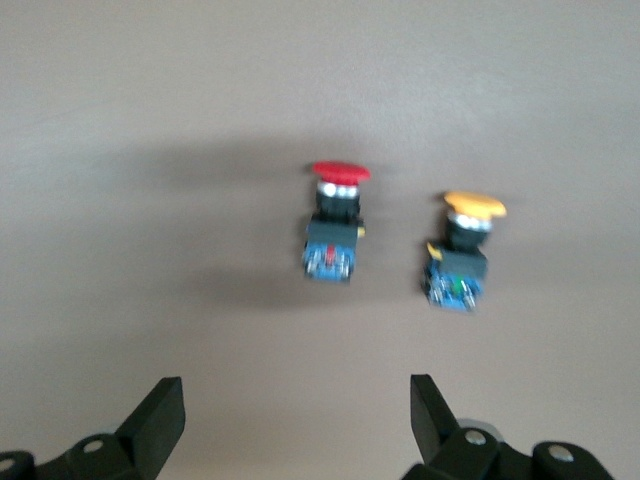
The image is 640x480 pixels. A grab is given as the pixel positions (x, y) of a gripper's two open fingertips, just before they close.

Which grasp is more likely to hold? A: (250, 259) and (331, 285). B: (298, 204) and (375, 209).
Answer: B

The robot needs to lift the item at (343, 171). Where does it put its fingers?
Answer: [[294, 213], [378, 223]]

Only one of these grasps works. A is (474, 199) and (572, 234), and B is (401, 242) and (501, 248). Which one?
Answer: B

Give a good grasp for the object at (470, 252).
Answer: [[412, 239], [491, 252]]

